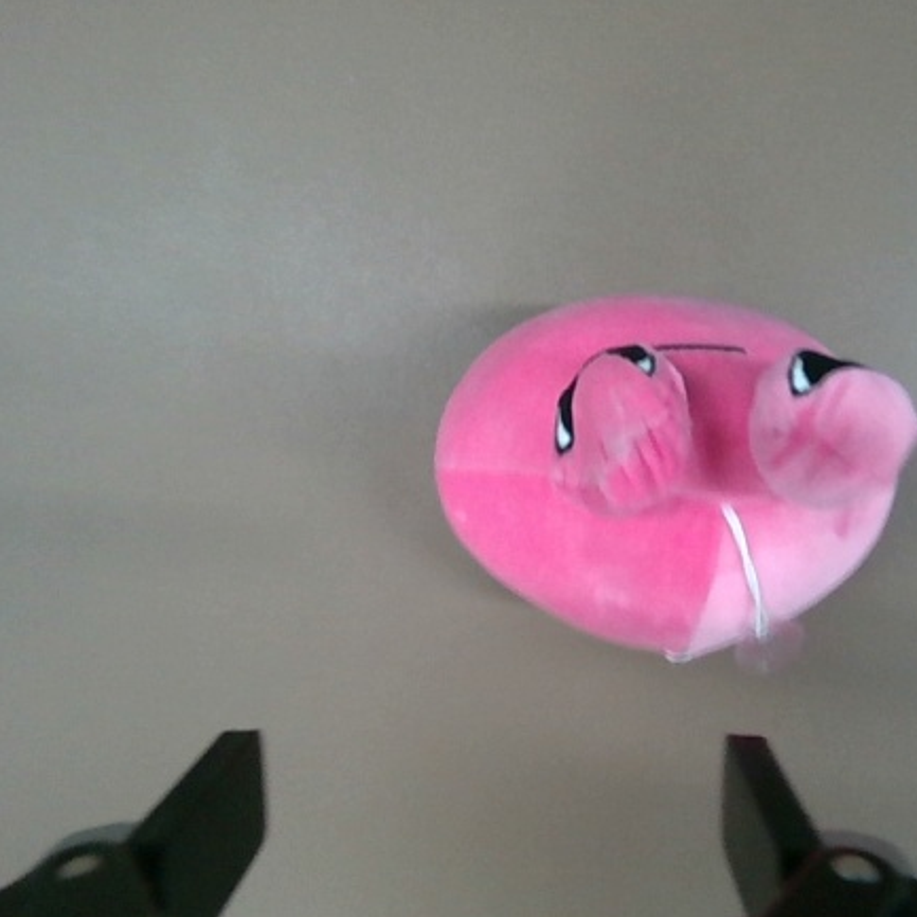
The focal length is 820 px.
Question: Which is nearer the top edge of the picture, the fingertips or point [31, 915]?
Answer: the fingertips

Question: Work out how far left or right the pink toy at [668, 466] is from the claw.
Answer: 1.8 in right

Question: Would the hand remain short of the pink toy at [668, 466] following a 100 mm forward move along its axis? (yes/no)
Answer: no

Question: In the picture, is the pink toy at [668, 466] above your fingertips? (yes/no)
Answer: yes

